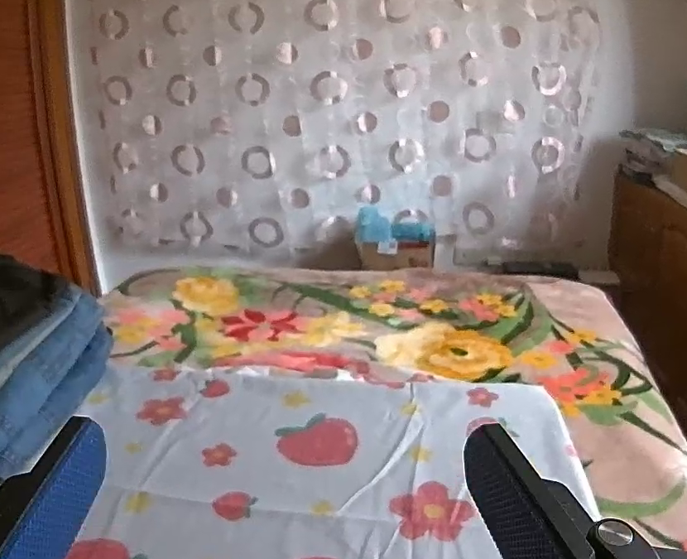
Which object, the white sheet seen at 298,530 or point 266,346, has more distance to the camera?
Point 266,346, I'd say.
Estimate, in the real 3D scene, the distance from the blanket seen at 380,330 to the white sheet seen at 298,530.
Roughly 0.92 meters.
distance from camera to the blanket seen at 380,330?
About 1.28 meters.
Kindly provide the distance between point 564,123 and point 680,292.
Roughly 0.85 meters in a straight line.
In this photo, does point 612,267 lie less than 1 meter from the point the shot was taken from?
no
What's the z-distance of point 564,123 from the camera?
Close to 1.95 meters.
depth of point 79,411
It's about 0.50 meters away.
What's the distance from my viewpoint to point 622,238?
I'd estimate 2.00 meters.
